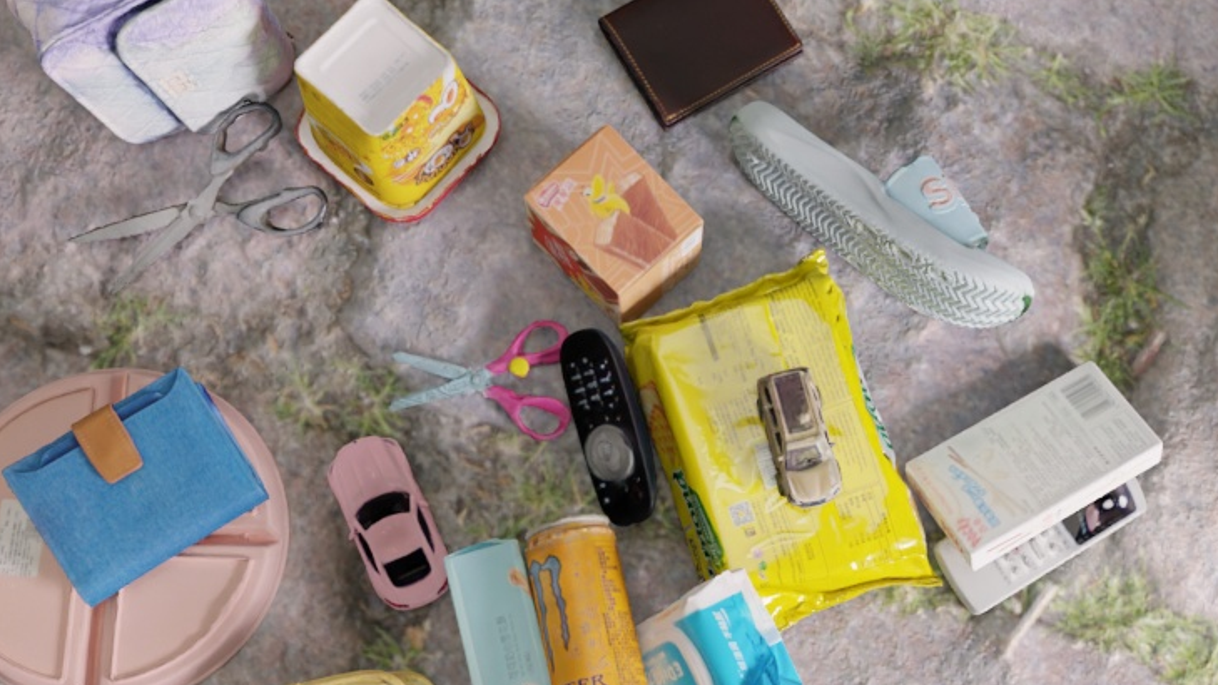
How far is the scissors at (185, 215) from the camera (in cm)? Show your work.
Edges: (69, 240), (281, 116)
Actual size across the line of sight ≈ 16.8 cm
Apparent size = √((281 − 69)² + (240 − 116)²) = 246 px
Focal length ≈ 1530 px
Depth = focal length × actual size / apparent size = 1530 × 16.8 / 246 = 104.5 cm
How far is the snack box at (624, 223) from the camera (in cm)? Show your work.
Edges: (555, 166), (672, 287)
Actual size across the line of sight ≈ 11.4 cm
Apparent size = √((672 − 555)² + (287 − 166)²) = 168 px
Depth = focal length × actual size / apparent size = 1530 × 11.4 / 168 = 103.8 cm
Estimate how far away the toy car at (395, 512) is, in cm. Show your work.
Edges: (355, 439), (427, 605)
Actual size across the line of sight ≈ 12.0 cm
Apparent size = √((427 − 355)² + (605 − 439)²) = 181 px
Depth = focal length × actual size / apparent size = 1530 × 12.0 / 181 = 101.4 cm
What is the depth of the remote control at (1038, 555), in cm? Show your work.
Edges: (938, 571), (1145, 505)
Actual size across the line of sight ≈ 15.1 cm
Apparent size = √((1145 − 938)² + (571 − 505)²) = 217 px
Depth = focal length × actual size / apparent size = 1530 × 15.1 / 217 = 106.5 cm
